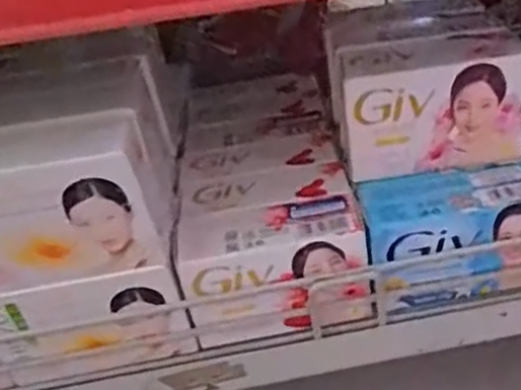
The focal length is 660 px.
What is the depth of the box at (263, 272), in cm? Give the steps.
Edges: (180, 286), (369, 258)
Physical size ≈ 9.8 cm
Size in the image = √((369 - 180)² + (286 - 258)²) = 191 px
Distance = focal length × physical size / size in the image = 660 × 9.8 / 191 = 33.9 cm
